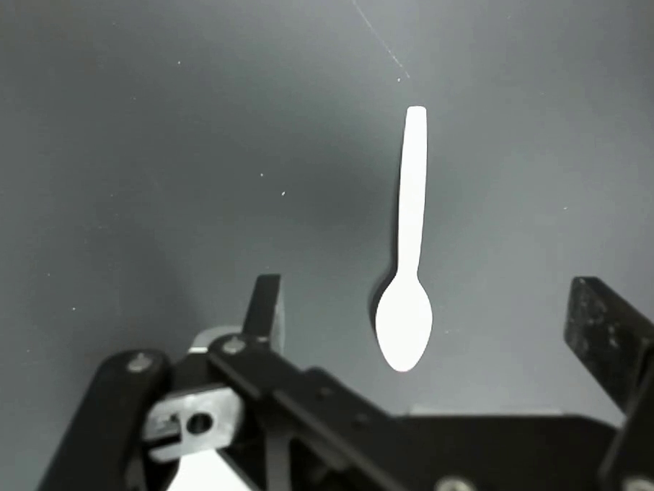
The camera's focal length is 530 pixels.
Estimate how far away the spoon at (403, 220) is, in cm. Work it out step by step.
True size ≈ 13.3 cm
Opposite edges: (403, 138), (403, 371)
Apparent size = 371 - 138 = 233 px
Depth = focal length × true size / apparent size = 530 × 13.3 / 233 = 30.3 cm
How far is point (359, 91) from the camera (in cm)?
28.1
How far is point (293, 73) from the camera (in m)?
0.279
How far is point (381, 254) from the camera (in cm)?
30.0
